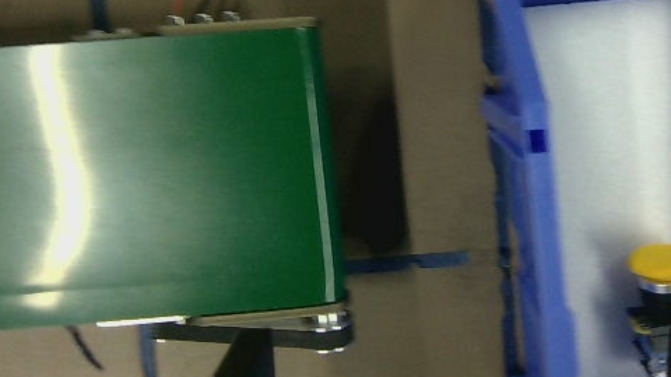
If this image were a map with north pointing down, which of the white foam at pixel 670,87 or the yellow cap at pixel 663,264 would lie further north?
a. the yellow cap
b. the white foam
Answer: a
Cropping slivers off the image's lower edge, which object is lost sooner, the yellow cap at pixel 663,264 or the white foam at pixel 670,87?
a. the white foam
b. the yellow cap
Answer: b
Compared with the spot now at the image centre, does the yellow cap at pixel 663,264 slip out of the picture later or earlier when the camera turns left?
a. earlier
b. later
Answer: a
